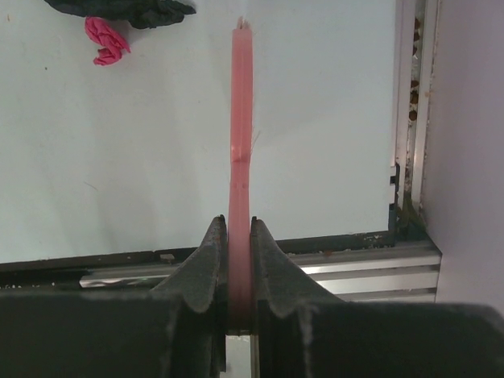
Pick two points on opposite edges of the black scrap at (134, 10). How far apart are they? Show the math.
True size ≈ 10.2 cm
Opposite edges: (57, 10), (194, 10)
Size in the image = 194 - 57 = 137 px
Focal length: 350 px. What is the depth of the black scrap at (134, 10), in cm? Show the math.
Distance = focal length × true size / size in the image = 350 × 10.2 / 137 = 26.1 cm
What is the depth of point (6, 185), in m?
0.338
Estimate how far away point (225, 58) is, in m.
0.280
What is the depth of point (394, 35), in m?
0.268
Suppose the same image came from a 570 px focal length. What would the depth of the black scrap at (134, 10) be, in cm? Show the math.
Distance = focal length × true size / size in the image = 570 × 10.2 / 137 = 42.4 cm
